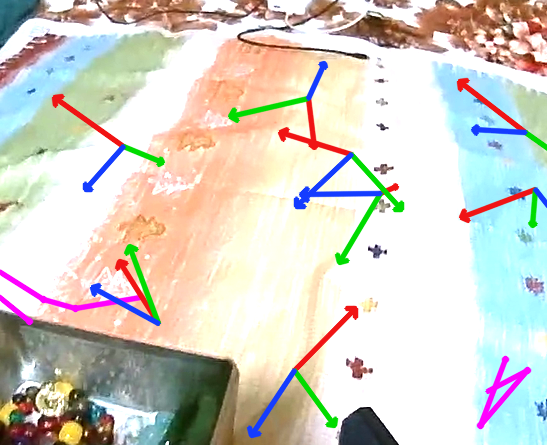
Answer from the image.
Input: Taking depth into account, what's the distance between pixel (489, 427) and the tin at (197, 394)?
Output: 184 millimeters.
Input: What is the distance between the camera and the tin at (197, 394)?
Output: 255 millimeters.
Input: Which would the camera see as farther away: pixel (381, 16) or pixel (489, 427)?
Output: Pixel (381, 16).
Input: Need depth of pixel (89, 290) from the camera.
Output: 353 millimeters.
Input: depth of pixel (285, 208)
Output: 442 millimeters.
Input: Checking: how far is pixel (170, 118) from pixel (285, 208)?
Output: 202 millimeters.
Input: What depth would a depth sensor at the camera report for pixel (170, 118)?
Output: 561 millimeters.
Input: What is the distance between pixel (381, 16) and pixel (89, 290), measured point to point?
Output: 740 millimeters.
